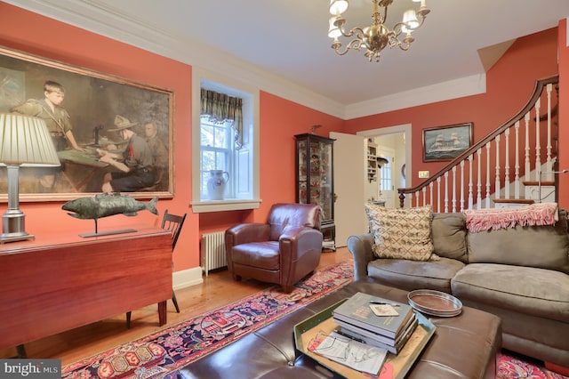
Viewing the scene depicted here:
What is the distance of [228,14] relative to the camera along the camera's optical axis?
2.47 metres

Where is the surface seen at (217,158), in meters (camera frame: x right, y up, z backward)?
(-0.95, 0.43, -3.70)

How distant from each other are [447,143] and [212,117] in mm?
3647

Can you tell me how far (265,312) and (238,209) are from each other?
1531 mm

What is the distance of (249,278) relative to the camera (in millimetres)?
3135

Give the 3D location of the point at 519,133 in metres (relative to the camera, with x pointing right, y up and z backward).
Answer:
(3.04, 0.72, -3.39)

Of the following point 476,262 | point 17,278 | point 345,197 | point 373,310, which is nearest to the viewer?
point 373,310

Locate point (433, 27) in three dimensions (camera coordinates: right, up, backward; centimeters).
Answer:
(152, 166, -268)

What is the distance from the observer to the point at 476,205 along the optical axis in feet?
11.2

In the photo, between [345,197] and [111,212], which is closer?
[111,212]

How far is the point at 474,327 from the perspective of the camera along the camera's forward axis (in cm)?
118

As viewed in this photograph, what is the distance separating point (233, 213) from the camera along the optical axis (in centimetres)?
373

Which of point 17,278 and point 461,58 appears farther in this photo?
point 461,58

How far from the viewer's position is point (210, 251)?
3.25 meters

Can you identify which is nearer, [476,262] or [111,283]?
[111,283]

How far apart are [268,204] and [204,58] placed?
207 centimetres

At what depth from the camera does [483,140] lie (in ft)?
10.6

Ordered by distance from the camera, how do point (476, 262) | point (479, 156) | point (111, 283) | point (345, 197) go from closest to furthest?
point (111, 283) → point (476, 262) → point (479, 156) → point (345, 197)

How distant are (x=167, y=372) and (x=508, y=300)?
209cm

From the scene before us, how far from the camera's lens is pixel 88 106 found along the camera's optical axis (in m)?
2.28

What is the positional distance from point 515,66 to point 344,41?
2.55m

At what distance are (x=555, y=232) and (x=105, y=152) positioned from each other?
12.2 ft

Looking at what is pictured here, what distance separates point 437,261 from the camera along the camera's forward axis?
2.18m
